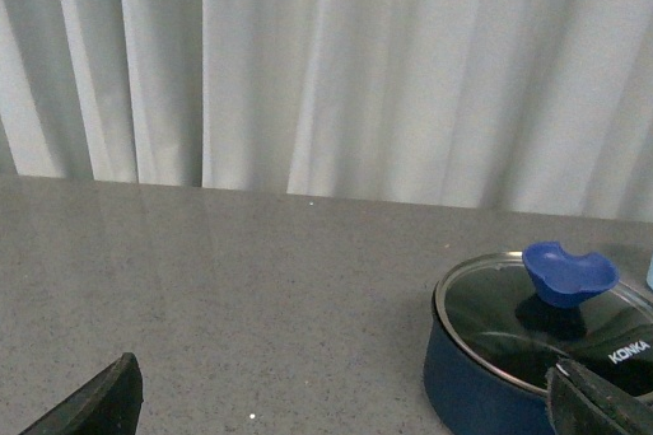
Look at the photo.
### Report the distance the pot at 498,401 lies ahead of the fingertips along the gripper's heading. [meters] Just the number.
0.164

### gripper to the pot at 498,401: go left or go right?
right

